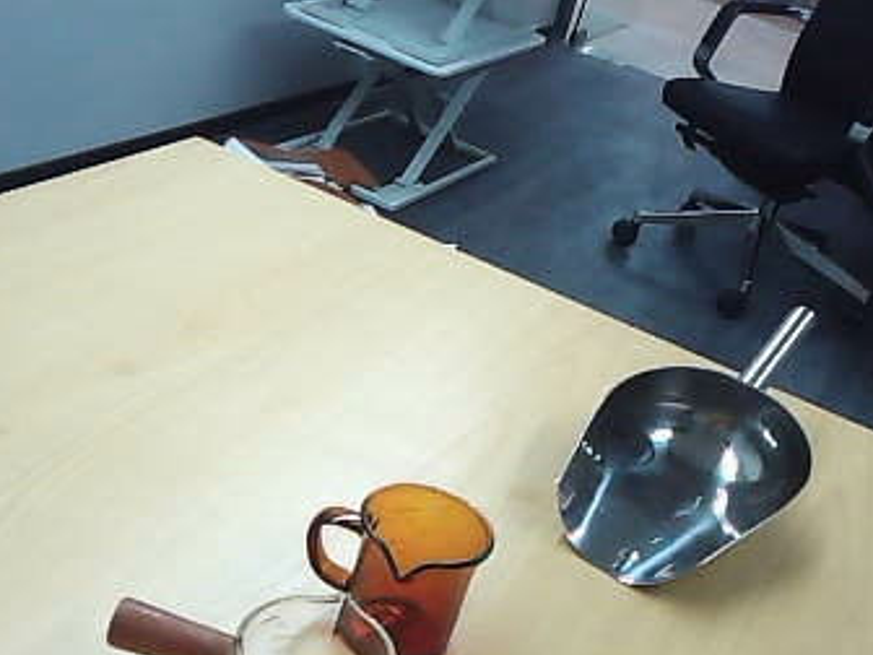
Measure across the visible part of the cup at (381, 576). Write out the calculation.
Real span ≈ 7.4 cm
Endpoints: (353, 638), (425, 485)
Span in the image = sqrt((425 - 353)^2 + (638 - 485)^2) = 169 px
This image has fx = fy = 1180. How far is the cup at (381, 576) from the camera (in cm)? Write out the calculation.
Depth = focal length * real span / span in the image = 1180 * 7.4 / 169 = 51.7 cm
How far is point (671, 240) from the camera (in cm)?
345.2
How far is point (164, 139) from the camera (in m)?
2.944
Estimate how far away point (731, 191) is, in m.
3.931
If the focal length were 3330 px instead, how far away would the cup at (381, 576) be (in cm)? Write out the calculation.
Depth = focal length * real span / span in the image = 3330 * 7.4 / 169 = 145.8 cm
